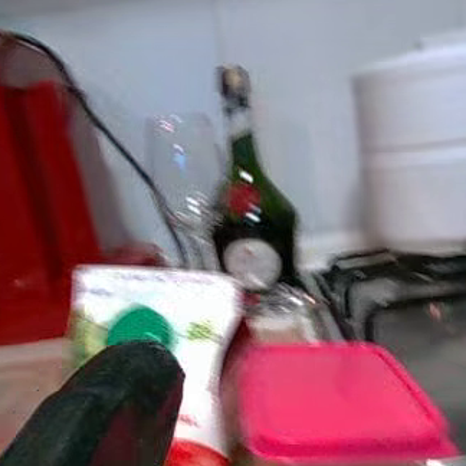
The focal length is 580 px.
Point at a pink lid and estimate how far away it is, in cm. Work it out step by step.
Position in the image: (322, 404)
Edges: (241, 407), (431, 401)
Span in pixels = sqrt((431 - 241)^2 + (407 - 401)^2) = 190 px
Physical span: about 6.9 cm
Distance = focal length * physical span / span in pixels = 580 * 6.9 / 190 = 21.1 cm
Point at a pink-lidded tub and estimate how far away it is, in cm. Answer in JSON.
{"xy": [341, 430], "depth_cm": 18.9}
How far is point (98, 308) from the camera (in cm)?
22.6
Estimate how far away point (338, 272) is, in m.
0.59
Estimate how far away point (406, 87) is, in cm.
48.0
